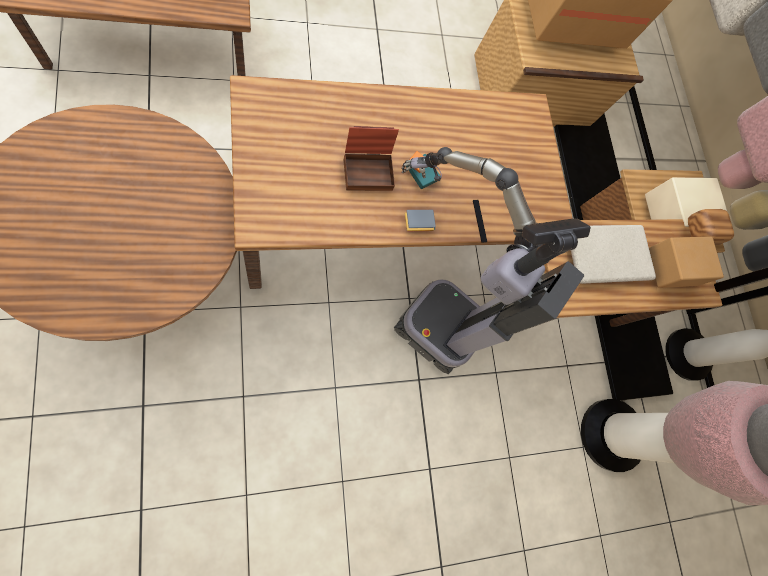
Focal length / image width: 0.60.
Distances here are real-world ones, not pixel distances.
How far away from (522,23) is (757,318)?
8.792 feet

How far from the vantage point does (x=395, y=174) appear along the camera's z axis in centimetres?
224.5

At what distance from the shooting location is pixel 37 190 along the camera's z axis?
2020 mm

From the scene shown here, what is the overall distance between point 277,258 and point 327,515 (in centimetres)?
145.2

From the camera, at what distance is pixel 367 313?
112.14 inches

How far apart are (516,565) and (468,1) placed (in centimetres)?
391.7

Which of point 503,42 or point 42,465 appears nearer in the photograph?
point 42,465

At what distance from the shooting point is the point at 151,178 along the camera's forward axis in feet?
7.023

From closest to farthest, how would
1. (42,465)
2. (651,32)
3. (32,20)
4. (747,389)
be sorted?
(747,389)
(42,465)
(32,20)
(651,32)

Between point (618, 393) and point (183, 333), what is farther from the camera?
point (618, 393)

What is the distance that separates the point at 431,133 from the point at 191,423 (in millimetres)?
1935

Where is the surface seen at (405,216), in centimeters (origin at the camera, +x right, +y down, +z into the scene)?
(9.9, -32.8, 217.5)

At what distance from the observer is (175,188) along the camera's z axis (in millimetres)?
2153

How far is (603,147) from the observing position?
3.543m

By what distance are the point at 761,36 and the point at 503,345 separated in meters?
2.121

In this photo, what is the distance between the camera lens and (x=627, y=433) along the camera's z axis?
8.812ft

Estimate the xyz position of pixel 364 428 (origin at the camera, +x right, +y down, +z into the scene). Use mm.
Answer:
(-110, 792, 2670)

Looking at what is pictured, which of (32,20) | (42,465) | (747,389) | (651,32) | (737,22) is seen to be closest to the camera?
(747,389)

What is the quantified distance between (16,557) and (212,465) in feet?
2.972

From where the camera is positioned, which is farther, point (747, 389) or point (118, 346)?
point (118, 346)

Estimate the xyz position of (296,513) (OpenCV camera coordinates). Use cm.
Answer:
(-45.8, 118.1, 248.2)

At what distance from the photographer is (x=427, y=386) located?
2.813m

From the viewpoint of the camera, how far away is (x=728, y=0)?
8.514ft
